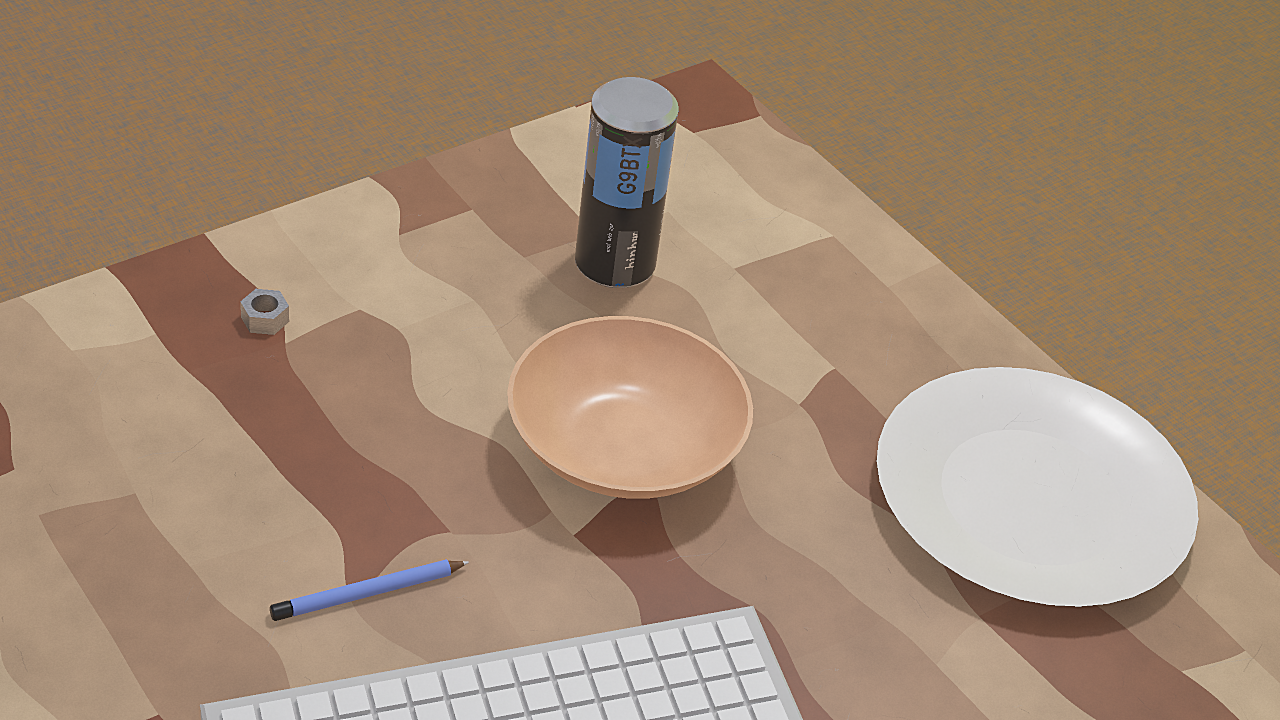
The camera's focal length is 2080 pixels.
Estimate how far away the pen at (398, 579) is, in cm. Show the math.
Real span ≈ 11.3 cm
Opposite edges: (270, 613), (468, 562)
Span in pixels = √((468 − 270)² + (613 − 562)²) = 204 px
Depth = focal length × real span / span in pixels = 2080 × 11.3 / 204 = 115.2 cm
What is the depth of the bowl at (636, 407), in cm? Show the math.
Real span ≈ 14.3 cm
Opposite edges: (508, 407), (752, 407)
Span in pixels = 752 − 508 = 244 px
Depth = focal length × real span / span in pixels = 2080 × 14.3 / 244 = 121.9 cm
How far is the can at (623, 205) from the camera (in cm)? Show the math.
Real span ≈ 13.9 cm
Opposite edges: (614, 287), (638, 78)
Span in pixels = √((638 − 614)² + (287 − 78)²) = 210 px
Depth = focal length × real span / span in pixels = 2080 × 13.9 / 210 = 137.7 cm
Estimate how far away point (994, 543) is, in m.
1.205
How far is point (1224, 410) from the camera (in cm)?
262.4
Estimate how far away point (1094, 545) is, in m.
1.212
